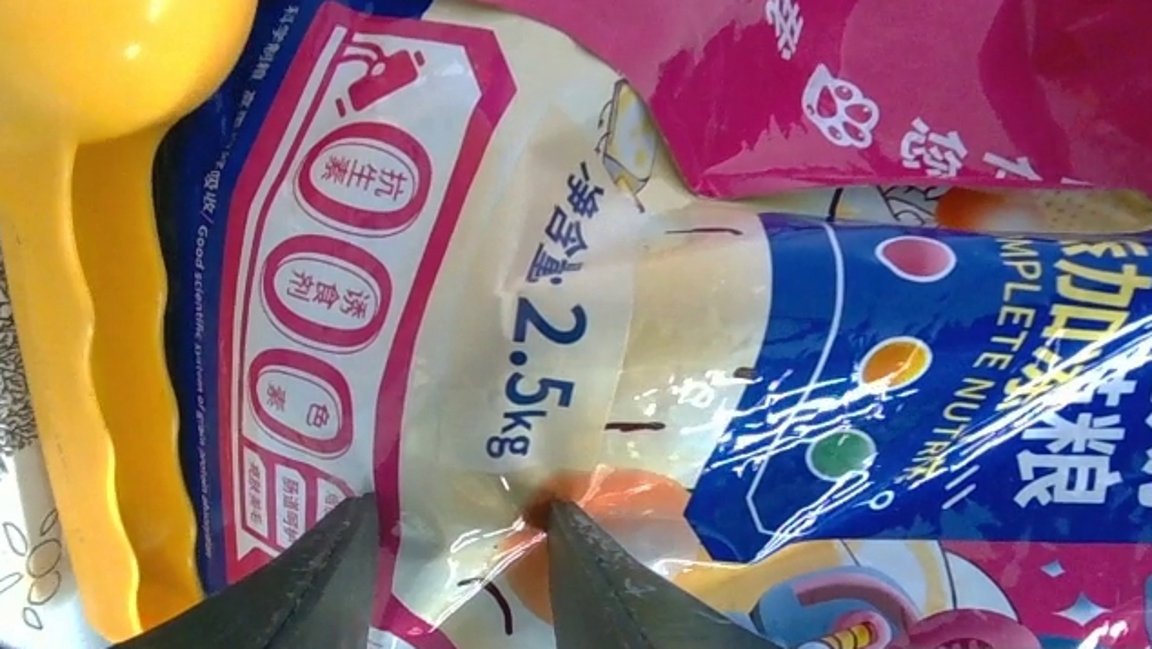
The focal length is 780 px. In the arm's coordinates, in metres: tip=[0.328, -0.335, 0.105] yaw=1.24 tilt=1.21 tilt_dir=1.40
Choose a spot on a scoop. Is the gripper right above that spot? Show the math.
Scoop: pixel (46, 60)
Where the gripper would land: (459, 513)
Offset right in the image ≈ -0.002 m
Offset up in the image ≈ 0.076 m
Image right, in the arm's axes = (cos(yaw), sin(yaw)) = (cos(1.24), sin(1.24)) = (0.325, 0.946)
Image up, in the arm's axes = (-sin(yaw), cos(yaw)) = (-0.946, 0.325)
Move = offset right · image right + offset up · image up = -0.002 · (0.325, 0.946) + 0.076 · (-0.946, 0.325) = (-0.073, 0.023) m
Goal = tip + move = (0.328, -0.335) + (-0.073, 0.023) = (0.255, -0.312) m
Length of the move = √((-0.073)² + 0.023²) = 0.077 m
Lined up (within 0.02 m)? 0.077 ≥ 0.02, so no
